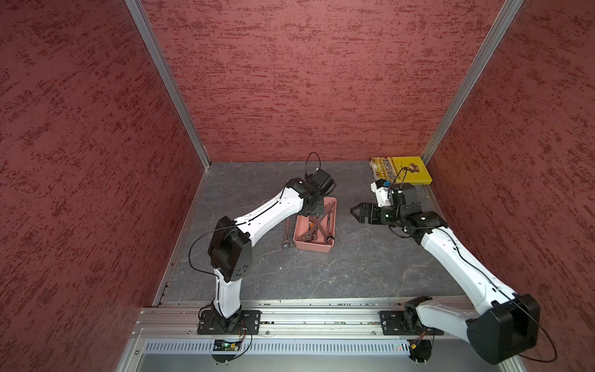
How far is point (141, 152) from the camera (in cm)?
77.1
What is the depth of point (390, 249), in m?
0.929
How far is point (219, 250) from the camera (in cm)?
50.8
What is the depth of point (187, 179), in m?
1.079
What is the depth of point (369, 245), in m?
0.940
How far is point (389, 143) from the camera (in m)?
1.168
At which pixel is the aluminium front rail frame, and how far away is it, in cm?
(288, 324), 76.5 cm
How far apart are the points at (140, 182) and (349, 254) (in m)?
0.811
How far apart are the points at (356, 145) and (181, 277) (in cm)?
98.5
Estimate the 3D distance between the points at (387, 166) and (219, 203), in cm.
86.7
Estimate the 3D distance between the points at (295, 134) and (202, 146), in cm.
49.2
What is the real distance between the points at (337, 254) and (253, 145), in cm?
69.2
